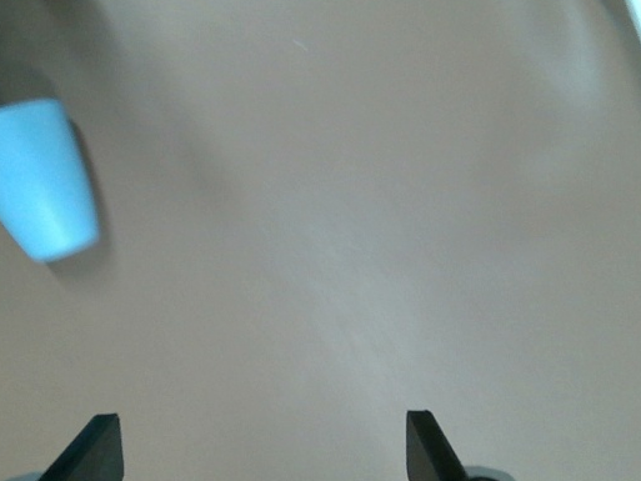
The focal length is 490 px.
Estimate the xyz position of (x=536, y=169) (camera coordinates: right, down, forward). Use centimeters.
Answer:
(19.5, -6.5, 44.6)

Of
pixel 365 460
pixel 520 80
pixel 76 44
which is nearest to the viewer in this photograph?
pixel 76 44

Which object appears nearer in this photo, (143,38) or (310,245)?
(143,38)

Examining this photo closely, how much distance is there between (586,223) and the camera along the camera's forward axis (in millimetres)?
464

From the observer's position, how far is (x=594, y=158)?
45.3 centimetres

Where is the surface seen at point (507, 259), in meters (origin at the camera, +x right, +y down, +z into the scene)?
(0.173, 0.017, 0.457)

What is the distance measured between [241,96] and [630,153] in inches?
14.13

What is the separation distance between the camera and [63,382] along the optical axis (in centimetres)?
40.8

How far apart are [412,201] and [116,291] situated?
26.8 centimetres

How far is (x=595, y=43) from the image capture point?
17.10 inches

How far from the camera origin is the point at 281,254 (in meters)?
0.420

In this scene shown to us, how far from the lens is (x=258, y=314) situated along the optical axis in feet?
1.398

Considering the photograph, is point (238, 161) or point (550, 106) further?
point (550, 106)

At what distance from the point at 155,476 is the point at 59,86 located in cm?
34.9

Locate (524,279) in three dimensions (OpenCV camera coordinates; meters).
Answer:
(0.191, 0.036, 0.463)

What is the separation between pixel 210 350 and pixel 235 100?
216mm

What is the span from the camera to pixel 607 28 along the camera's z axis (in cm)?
43.4

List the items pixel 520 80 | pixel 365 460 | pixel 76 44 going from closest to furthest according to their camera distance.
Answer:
pixel 76 44 < pixel 520 80 < pixel 365 460

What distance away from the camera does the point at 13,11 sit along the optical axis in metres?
0.347

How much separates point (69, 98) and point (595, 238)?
479 mm

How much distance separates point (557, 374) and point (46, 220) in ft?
1.573

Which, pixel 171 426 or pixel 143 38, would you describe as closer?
pixel 143 38

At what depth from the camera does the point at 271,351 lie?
1.423ft
